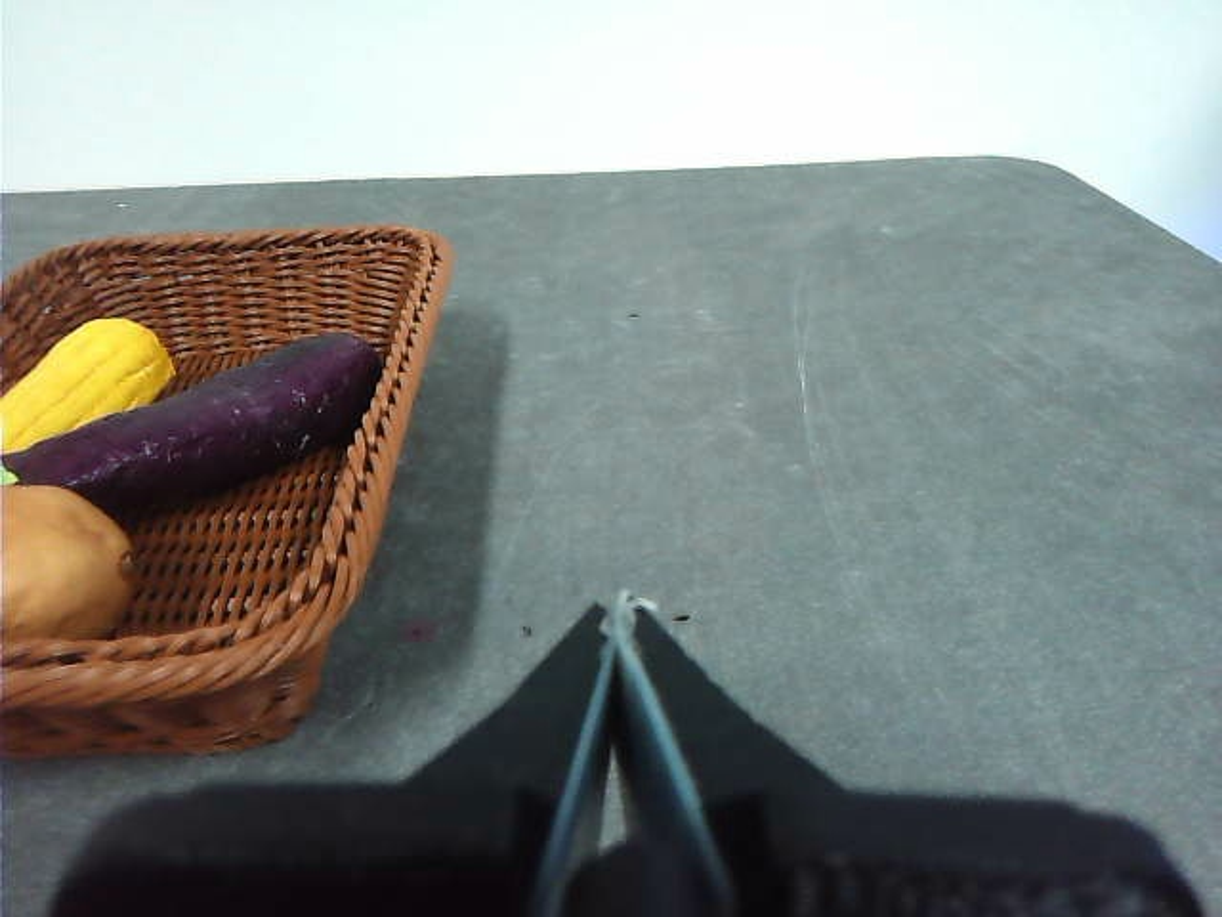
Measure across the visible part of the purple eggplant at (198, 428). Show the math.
Physical size ≈ 3.8 cm
Edge pixels: (184, 391), (222, 487)
Apparent size = √((222 - 184)² + (487 - 391)²) = 103 px
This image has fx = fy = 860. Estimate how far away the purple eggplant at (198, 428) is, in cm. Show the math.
Distance from the camera = focal length × physical size / apparent size = 860 × 3.8 / 103 = 31.7 cm
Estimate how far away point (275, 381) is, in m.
0.330
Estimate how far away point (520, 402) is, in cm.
41.9
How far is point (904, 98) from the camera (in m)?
0.695
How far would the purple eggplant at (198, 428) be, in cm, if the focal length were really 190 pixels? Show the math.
Distance from the camera = focal length × physical size / apparent size = 190 × 3.8 / 103 = 7.0 cm
